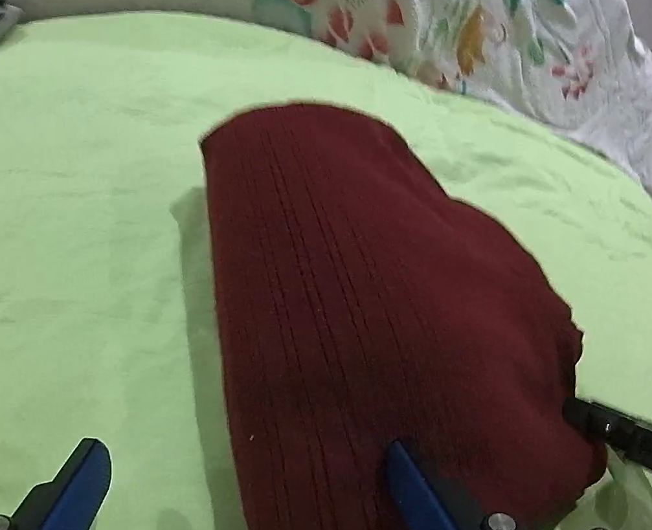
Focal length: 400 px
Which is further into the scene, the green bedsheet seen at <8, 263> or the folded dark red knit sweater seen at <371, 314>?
the green bedsheet
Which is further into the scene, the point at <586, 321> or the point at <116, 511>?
the point at <586, 321>
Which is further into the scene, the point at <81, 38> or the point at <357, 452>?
the point at <81, 38>
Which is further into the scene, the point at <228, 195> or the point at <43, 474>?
the point at <228, 195>
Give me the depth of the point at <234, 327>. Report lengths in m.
~0.147 m
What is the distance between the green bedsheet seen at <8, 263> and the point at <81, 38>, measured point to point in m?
~0.343 m
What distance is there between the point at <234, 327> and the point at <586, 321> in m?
~0.343 m
